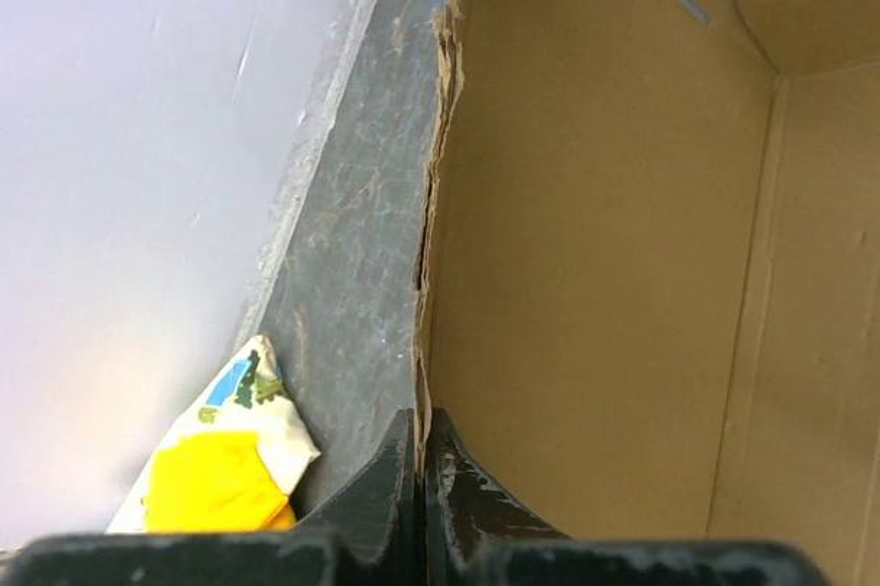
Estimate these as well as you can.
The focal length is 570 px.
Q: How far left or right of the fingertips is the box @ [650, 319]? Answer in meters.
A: 0.087 meters right, roughly.
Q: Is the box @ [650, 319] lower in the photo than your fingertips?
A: No.
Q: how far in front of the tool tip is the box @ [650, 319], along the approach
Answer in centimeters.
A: 6.2 centimeters more.
